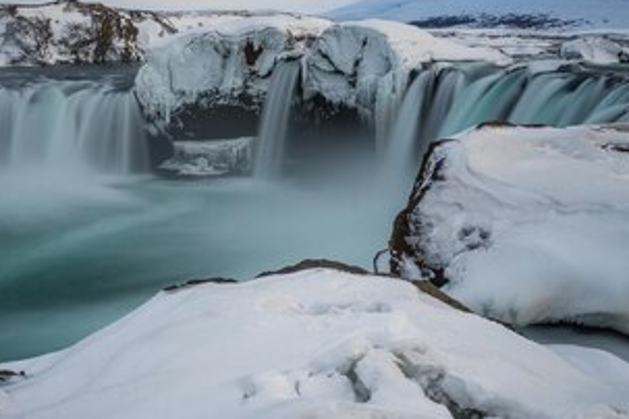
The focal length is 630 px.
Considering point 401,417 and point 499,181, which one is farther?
point 499,181

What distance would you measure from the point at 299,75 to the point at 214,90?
2302 mm

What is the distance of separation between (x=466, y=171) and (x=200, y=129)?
12058mm

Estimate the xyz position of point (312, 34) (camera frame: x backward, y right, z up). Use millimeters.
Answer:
(-20652, -104, 5788)

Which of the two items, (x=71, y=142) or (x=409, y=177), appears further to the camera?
(x=71, y=142)

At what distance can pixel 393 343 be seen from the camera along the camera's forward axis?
2.95 m

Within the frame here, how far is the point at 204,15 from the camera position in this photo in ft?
194

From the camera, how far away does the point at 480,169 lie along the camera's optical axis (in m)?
6.10

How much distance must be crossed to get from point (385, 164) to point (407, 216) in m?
8.29

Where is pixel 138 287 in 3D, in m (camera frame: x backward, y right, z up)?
(-10.43, -2.96, -1.29)

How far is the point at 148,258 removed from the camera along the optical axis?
1168 centimetres

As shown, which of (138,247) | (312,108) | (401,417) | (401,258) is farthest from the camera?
(312,108)

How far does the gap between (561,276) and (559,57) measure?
14711 mm

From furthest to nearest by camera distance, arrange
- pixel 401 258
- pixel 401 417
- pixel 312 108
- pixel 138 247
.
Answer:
pixel 312 108
pixel 138 247
pixel 401 258
pixel 401 417

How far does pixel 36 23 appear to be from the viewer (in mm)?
29229

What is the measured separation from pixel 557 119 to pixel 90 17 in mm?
26602

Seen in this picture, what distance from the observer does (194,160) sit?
1737 centimetres

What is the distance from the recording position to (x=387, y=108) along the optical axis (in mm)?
14348

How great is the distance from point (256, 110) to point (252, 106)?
0.16 meters

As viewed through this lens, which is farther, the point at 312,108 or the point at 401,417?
the point at 312,108

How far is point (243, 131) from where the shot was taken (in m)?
17.2

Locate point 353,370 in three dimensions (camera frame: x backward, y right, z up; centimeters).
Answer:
(-273, 16, -68)

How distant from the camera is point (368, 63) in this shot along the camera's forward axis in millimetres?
14680
